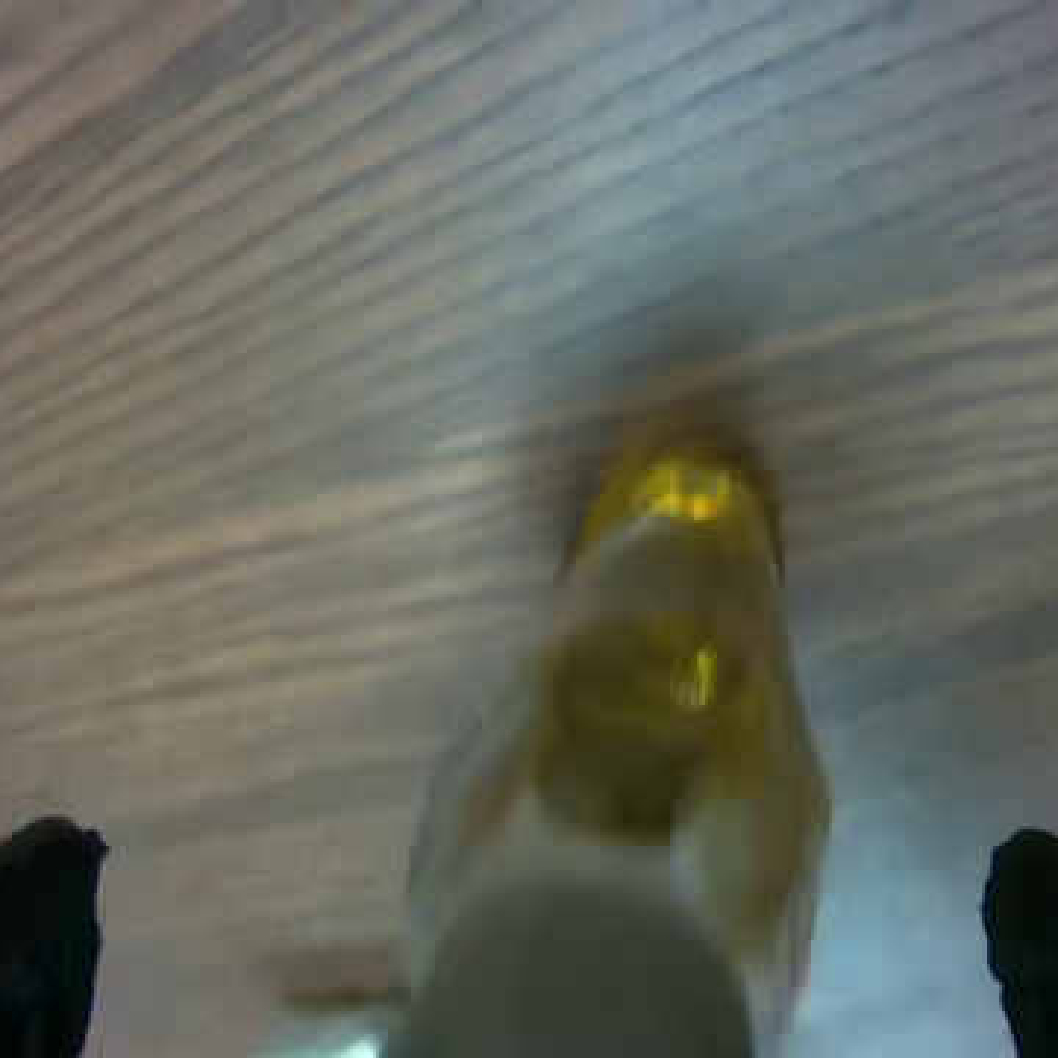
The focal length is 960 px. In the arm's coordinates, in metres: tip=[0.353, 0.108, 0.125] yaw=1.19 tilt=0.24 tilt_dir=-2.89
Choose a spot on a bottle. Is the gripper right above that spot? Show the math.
Bottle: at (612, 877)
Where the gripper would land: (650, 543)
Error right in the image ≈ 0.006 m (measured parallel to the ground, though from here the point appears left of the landing spot)
Error up in the image ≈ 0.008 m (measured parallel to the ground, though from here the point appears below the landing spot)
Image right, in the arm's axes = (cos(yaw), sin(yaw)) = (cos(1.19), sin(1.19)) = (0.372, 0.928)
Image up, in the arm's axes = (-sin(yaw), cos(yaw)) = (-0.928, 0.372)
Move = error right × image right + error up × image up = 0.006 × (0.372, 0.928) + 0.008 × (-0.928, 0.372) = (-0.005, 0.009) m
Goal = tip + move = (0.353, 0.108) + (-0.005, 0.009) = (0.348, 0.117) m
Length of the move = √((-0.005)² + 0.009²) = 0.010 m
Lined up (within 0.02 m)? 0.010 < 0.02, so yes
